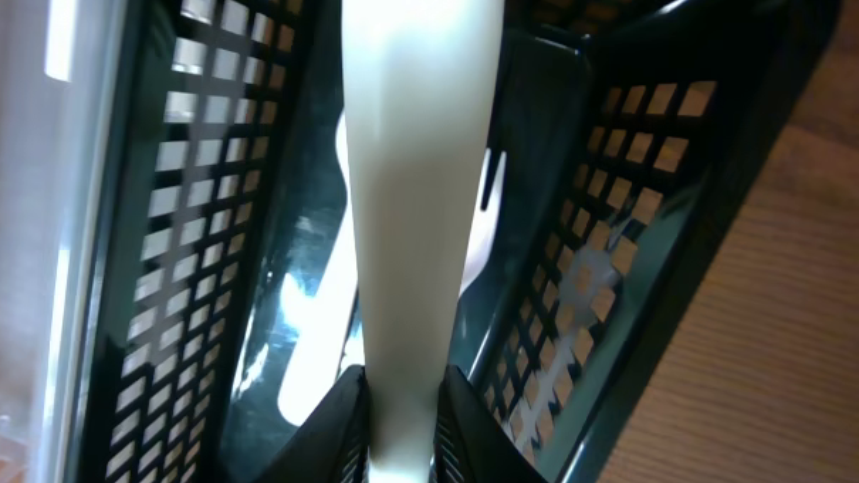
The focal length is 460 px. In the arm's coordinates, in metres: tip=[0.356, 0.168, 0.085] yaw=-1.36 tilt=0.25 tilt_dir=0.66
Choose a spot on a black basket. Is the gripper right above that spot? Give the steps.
Black basket: pixel (655, 67)
Going straight down, the gripper lands at: (399, 400)
Error right in the image ≈ 0.059 m
Error up in the image ≈ 0.071 m
Image right, in the arm's axes = (cos(yaw), sin(yaw)) = (cos(-1.36), sin(-1.36)) = (0.209, -0.978)
Image up, in the arm's axes = (-sin(yaw), cos(yaw)) = (0.978, 0.209)
Move = error right · image right + error up · image up = 0.059 · (0.209, -0.978) + 0.071 · (0.978, 0.209) = (0.082, -0.043) m
New position = tip + move = (0.356, 0.168) + (0.082, -0.043) = (0.438, 0.125) m
Length of the move = √(0.082² + (-0.043)²) = 0.093 m
Lined up (within 0.02 m)? 0.093 ≥ 0.02, so no
